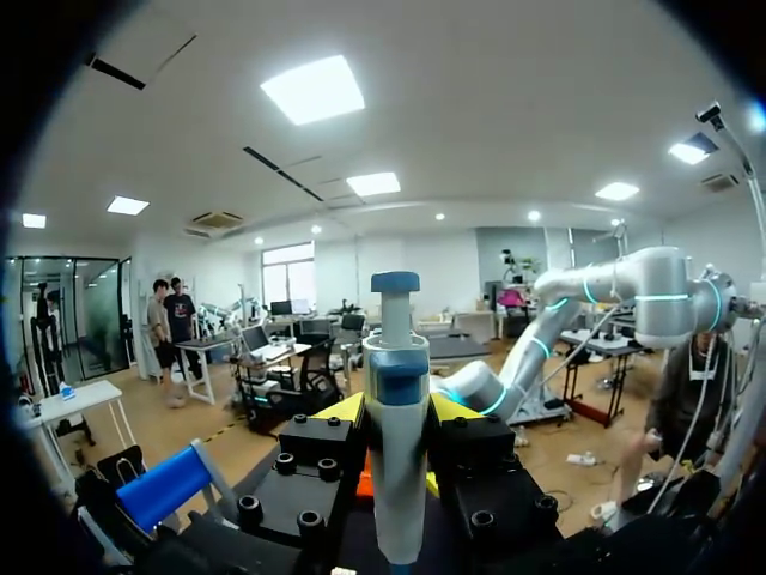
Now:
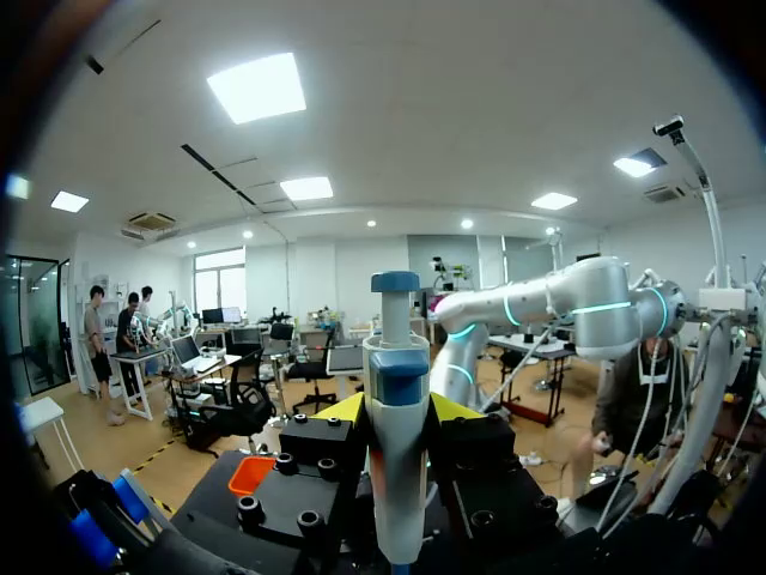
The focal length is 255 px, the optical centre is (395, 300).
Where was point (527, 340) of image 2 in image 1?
[593, 337]
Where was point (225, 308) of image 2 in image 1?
[294, 300]
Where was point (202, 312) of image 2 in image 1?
[271, 304]
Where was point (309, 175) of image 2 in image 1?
[375, 171]
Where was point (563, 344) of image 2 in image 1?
[627, 341]
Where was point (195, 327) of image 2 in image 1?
[264, 318]
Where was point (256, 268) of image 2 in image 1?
[326, 262]
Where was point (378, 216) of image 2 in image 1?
[446, 209]
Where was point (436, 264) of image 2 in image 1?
[505, 256]
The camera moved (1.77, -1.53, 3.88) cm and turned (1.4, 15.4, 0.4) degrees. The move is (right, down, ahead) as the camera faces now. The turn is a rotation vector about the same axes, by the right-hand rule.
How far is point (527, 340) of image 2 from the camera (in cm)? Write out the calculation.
Match in image 1: (593, 337)
Lens distortion: too large to triangulate
Depth by eye ≈ 227.2 cm
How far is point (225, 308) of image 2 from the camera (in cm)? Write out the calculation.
Match in image 1: (294, 300)
Lens distortion: too large to triangulate
Depth by eye ≈ 477.4 cm
